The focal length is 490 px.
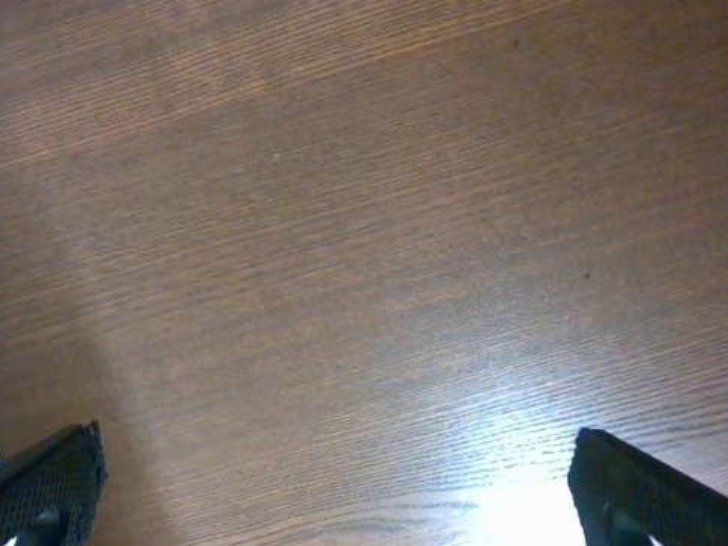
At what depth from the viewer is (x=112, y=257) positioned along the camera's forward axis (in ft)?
0.91

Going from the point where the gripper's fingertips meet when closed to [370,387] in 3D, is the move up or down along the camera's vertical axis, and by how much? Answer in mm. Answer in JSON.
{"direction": "down", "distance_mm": 33}

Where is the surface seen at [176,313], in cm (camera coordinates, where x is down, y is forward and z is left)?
(2.4, 28.2, 11.0)

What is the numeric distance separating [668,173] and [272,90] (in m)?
0.23

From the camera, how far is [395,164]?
281 mm

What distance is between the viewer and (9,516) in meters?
0.07

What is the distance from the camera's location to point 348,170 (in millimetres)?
280

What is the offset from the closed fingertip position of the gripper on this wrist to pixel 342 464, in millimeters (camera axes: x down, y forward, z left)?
(81, 202, 7)

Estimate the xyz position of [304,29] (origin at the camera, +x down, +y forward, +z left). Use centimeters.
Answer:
(-13.6, 27.1, 3.4)

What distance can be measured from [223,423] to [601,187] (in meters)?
0.26

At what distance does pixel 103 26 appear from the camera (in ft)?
0.87

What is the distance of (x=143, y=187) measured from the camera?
0.898 feet

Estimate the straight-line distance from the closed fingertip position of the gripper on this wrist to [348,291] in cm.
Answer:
19.4

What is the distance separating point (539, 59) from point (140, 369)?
29.1 cm

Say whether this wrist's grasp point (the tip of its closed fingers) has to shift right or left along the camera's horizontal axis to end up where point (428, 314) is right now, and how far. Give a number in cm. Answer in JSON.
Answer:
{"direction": "right", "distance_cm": 4.4}

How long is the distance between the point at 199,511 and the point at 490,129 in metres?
0.29

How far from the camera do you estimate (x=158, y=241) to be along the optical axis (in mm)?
277

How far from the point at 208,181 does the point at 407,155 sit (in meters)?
0.11

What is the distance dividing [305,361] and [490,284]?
0.384 ft

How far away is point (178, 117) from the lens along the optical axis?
27.1cm

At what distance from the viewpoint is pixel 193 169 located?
27.5cm

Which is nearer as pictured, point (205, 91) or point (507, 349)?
point (205, 91)

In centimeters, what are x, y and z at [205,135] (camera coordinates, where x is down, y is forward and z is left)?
(-7.8, 27.3, 9.0)

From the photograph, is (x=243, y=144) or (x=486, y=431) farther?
(x=486, y=431)
